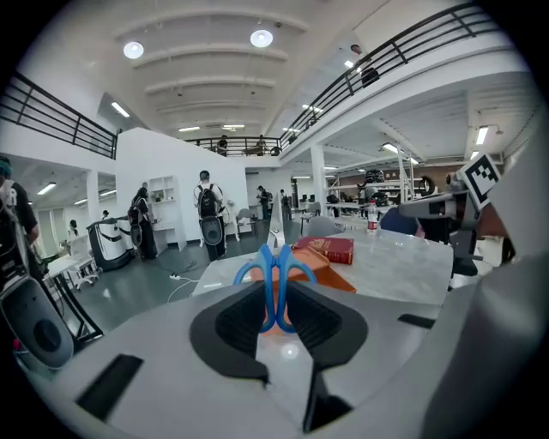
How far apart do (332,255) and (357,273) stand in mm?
123

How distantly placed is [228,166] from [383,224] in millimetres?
3641

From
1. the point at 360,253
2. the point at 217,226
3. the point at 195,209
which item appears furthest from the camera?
the point at 195,209

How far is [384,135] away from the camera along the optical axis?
2651 mm

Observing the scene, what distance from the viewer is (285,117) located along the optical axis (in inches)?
249.39

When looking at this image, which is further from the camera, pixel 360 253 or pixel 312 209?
pixel 312 209

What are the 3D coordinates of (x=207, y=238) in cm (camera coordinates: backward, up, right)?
(-201.8, -33.7, -113.5)

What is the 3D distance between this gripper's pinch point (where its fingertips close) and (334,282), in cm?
31.3

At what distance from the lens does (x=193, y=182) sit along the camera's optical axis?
304.3 cm

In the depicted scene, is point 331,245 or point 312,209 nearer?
point 331,245

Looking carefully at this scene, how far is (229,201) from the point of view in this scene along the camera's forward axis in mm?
3330

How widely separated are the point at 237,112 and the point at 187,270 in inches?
305.45

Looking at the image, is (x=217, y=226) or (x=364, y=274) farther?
(x=217, y=226)

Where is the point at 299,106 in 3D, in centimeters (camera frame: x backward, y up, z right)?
(-544.9, 586.6, 130.7)

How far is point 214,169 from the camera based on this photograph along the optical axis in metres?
3.22

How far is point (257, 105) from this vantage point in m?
5.39

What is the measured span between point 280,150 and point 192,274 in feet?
18.87

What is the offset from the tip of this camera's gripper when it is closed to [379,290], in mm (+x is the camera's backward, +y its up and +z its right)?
(-179, -157, 299)

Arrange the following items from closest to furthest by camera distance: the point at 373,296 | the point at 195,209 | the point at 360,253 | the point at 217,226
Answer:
the point at 373,296, the point at 360,253, the point at 217,226, the point at 195,209

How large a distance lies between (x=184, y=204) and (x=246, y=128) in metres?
6.84

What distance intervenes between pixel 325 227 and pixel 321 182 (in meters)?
2.38

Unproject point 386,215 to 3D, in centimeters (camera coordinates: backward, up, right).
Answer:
(-125.2, 3.7, 131.9)

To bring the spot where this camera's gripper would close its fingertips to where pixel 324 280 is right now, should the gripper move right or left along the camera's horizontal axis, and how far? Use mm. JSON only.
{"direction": "right", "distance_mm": 152}

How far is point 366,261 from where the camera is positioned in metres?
0.45

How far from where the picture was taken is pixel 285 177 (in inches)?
254.27

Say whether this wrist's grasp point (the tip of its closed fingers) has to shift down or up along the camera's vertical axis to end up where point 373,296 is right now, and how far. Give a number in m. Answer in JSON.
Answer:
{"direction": "down", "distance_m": 0.162}

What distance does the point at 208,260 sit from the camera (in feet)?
7.32
